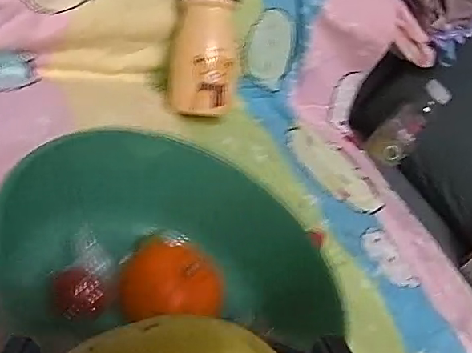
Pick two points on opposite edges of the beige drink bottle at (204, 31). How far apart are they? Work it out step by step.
Physical size ≈ 6.8 cm
Edges: (171, 30), (236, 33)
Apparent size = sqrt((236 - 171)^2 + (33 - 30)^2) = 65 px
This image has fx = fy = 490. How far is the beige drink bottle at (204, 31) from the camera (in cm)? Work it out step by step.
Distance from the camera = focal length * physical size / apparent size = 490 * 6.8 / 65 = 51.3 cm
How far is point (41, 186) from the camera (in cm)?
26.7
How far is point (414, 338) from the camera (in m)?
0.428
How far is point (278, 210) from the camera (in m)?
0.329
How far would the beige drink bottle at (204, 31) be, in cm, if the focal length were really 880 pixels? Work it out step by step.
Distance from the camera = focal length * physical size / apparent size = 880 * 6.8 / 65 = 92.1 cm
